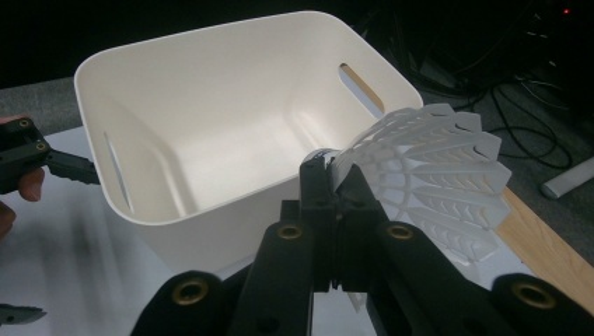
> Which is closer to where the photo was taken from, point (541, 157) or point (101, 212)?
Point (101, 212)
> Which is closer to where the photo was taken from, point (589, 105) or point (49, 258)?
Point (49, 258)
> Which is closer to where the photo was taken from, the white bin located at (212, 91) or point (551, 121)?
The white bin located at (212, 91)
> For the log: distance between the white bin located at (212, 91) and point (589, 105)?
About 1627 mm
